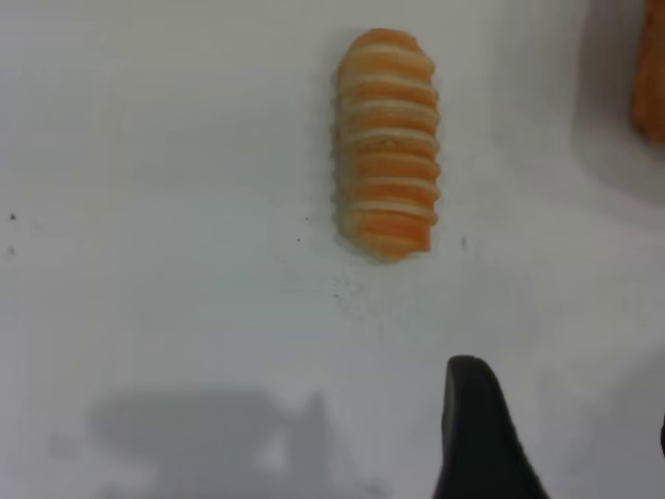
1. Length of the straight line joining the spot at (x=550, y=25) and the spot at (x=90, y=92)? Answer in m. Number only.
0.321
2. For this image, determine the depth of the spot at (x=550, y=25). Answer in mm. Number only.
467
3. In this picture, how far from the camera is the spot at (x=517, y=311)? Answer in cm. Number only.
41.2
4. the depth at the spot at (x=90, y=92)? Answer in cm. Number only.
39.2
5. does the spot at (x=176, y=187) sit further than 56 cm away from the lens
no
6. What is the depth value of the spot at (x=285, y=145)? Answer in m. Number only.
0.408
